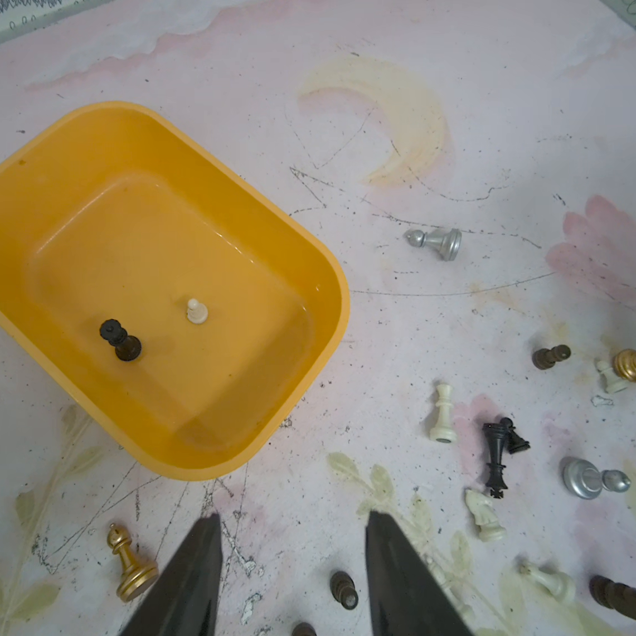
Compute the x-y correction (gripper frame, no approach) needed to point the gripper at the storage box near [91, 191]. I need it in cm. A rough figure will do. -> left by 17 centimetres, up by 4 centimetres
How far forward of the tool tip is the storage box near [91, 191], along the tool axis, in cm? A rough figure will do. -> around 26 centimetres
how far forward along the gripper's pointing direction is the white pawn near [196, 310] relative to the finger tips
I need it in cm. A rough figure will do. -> around 19 centimetres
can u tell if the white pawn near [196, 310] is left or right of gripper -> left
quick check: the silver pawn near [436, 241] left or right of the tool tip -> right
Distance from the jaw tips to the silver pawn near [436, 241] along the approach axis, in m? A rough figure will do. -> around 0.25 metres
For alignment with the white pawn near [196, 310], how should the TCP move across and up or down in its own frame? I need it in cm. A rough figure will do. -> left by 7 centimetres, down by 3 centimetres
